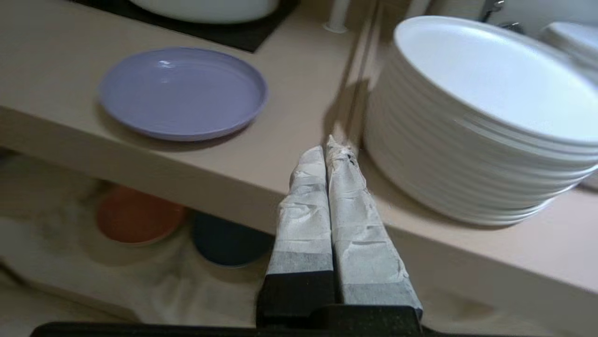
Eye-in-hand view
hey which is further back, point (177, 48) or point (30, 275)
Point (30, 275).
Point (297, 54) and point (248, 241): which one is nearer to the camera?
Point (297, 54).
Which is further into the scene, point (192, 159) or point (123, 263)?
Point (123, 263).
From this vantage point, how far off is point (443, 133)? A rough figure will do.
About 26cm.
